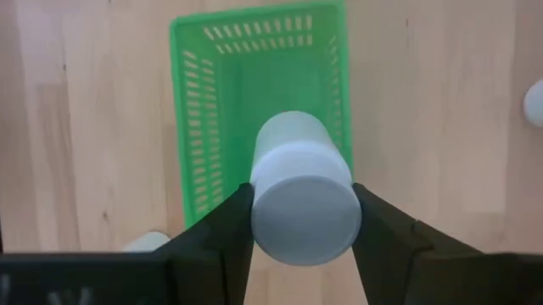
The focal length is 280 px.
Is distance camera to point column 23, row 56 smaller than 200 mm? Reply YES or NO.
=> NO
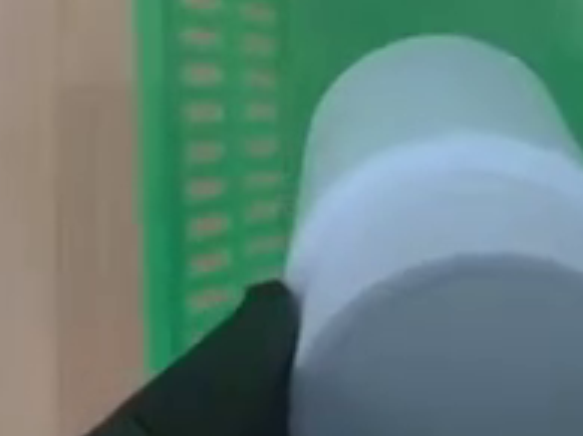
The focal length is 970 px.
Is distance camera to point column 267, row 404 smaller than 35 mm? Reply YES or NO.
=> NO
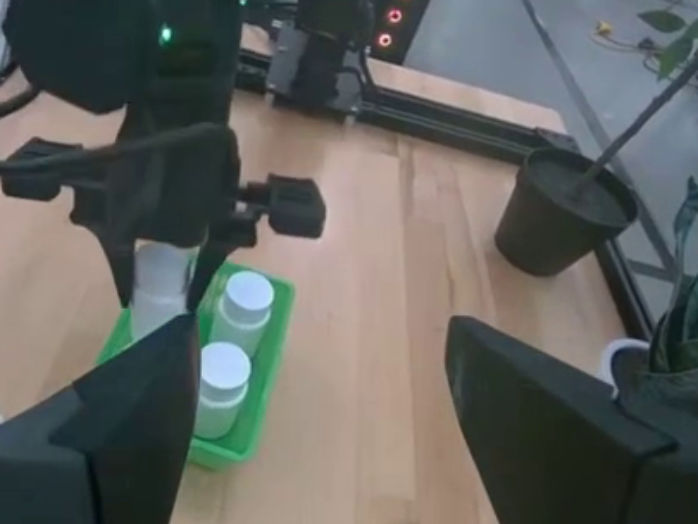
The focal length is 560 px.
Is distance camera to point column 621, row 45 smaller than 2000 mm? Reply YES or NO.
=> NO
